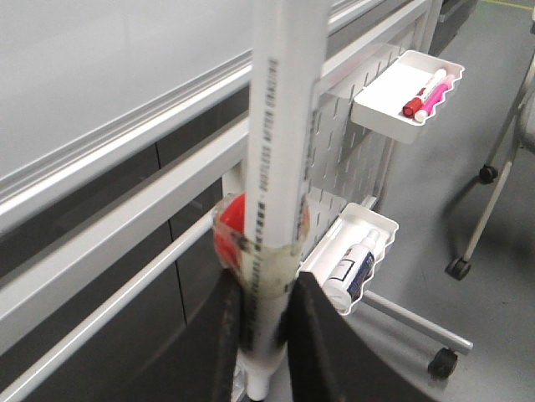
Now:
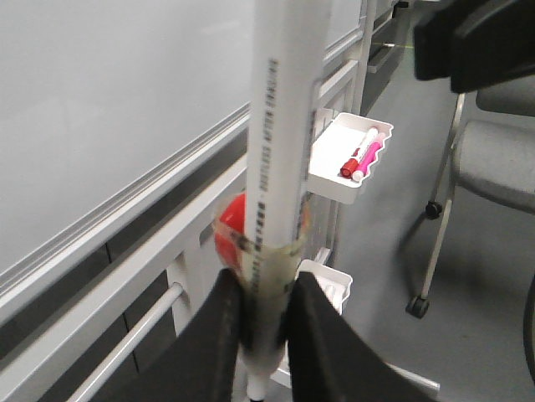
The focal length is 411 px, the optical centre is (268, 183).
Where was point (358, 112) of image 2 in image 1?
[426, 52]
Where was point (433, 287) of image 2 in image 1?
[477, 251]
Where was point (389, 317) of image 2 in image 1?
[427, 275]
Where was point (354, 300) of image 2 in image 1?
[393, 254]
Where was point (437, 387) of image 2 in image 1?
[469, 345]
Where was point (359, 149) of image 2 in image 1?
[424, 89]
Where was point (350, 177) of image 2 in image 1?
[412, 116]
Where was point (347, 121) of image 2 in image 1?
[414, 59]
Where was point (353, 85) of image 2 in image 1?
[425, 20]
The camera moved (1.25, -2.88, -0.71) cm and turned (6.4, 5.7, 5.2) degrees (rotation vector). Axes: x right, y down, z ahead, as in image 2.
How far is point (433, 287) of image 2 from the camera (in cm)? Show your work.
In image 1: (477, 251)
Lens distortion: small
Corrected for the turn = (477, 251) rotated by (-6.4, -5.7, -5.2) degrees = (439, 278)
Parallax in y = 278 - 287 = -9 px, too small to triangulate
Depth by eye ≈ 124.1 cm
